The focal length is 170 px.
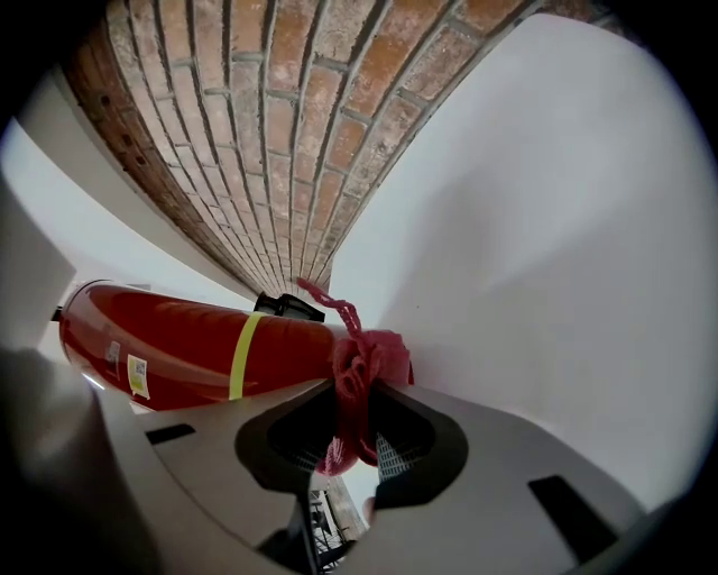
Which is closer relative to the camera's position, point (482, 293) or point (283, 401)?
point (283, 401)

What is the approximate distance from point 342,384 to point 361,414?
0.023 metres

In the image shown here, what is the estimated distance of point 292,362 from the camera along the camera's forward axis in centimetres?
11.8

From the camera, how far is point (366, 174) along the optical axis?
0.986ft

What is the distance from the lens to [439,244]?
0.147 m

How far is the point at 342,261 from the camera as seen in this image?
528mm

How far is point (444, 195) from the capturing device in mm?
144

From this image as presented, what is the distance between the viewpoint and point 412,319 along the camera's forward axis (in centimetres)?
16.9

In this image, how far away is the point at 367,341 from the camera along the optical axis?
0.332ft

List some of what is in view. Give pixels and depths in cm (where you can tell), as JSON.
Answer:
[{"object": "red cylinder", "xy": [181, 344]}, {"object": "cloth", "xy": [365, 359], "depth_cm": 9.7}]

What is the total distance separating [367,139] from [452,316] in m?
0.304

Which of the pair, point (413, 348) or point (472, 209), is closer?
point (472, 209)

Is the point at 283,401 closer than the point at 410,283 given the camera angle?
Yes

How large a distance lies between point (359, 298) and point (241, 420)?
0.951ft

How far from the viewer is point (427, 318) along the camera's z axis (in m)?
0.148

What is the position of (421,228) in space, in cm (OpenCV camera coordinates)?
(7.6, -7.8, 17.7)

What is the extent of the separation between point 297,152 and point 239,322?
327 mm

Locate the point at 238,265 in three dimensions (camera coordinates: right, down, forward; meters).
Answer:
(-0.793, -0.220, 1.016)
